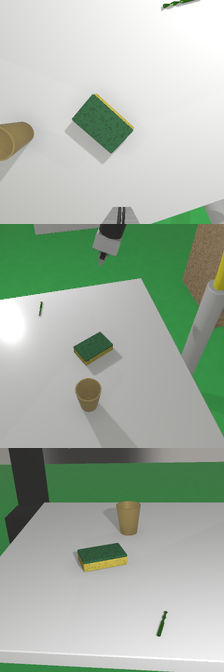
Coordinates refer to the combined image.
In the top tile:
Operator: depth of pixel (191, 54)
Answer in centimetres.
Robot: 37.2 centimetres
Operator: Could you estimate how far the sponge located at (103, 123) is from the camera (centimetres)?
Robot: 39.4 centimetres
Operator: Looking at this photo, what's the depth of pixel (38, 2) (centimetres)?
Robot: 41.0 centimetres
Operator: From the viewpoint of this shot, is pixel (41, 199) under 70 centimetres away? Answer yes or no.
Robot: Yes
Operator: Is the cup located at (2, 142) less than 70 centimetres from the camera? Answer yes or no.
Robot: Yes
